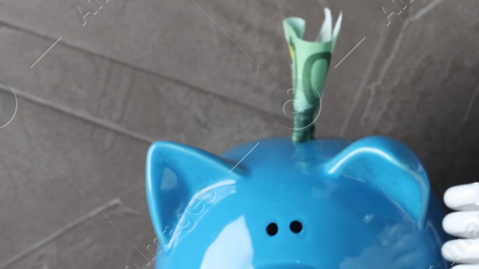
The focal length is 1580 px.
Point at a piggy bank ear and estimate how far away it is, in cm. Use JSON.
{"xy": [386, 172], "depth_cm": 67.0}
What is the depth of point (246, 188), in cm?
66.6
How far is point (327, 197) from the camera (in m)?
0.663
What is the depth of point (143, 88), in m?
0.768
